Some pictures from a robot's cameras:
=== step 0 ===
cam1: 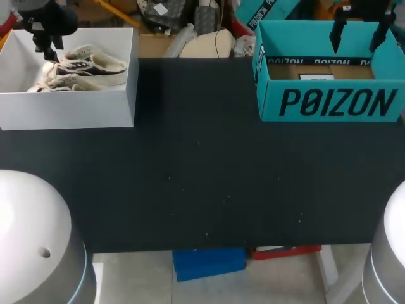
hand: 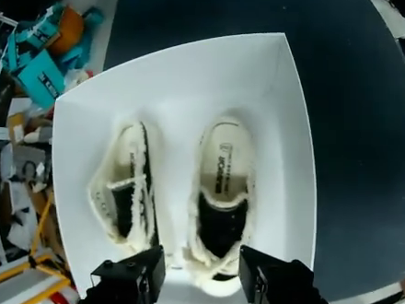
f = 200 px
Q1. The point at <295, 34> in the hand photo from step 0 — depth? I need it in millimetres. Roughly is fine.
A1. 282

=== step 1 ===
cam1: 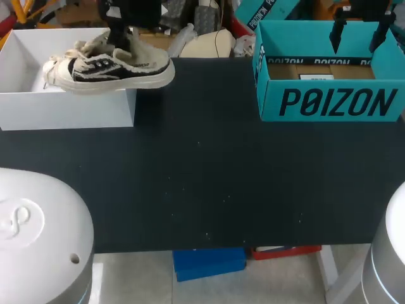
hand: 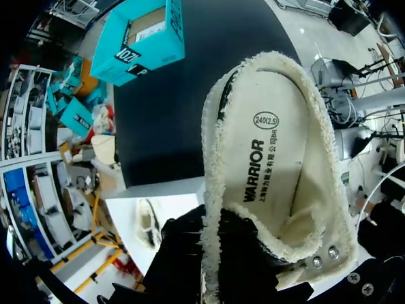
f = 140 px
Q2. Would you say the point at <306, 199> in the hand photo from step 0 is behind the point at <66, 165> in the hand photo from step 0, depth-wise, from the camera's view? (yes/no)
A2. No

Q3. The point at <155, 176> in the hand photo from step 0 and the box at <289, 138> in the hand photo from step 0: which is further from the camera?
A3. point at <155, 176> in the hand photo from step 0

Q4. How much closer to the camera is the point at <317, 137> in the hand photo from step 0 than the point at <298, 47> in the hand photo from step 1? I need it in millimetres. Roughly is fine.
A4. 591

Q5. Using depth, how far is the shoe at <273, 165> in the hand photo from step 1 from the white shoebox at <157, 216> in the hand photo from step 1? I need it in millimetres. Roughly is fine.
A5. 421

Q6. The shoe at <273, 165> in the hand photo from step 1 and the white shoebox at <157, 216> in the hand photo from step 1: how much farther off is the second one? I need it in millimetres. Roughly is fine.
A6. 303

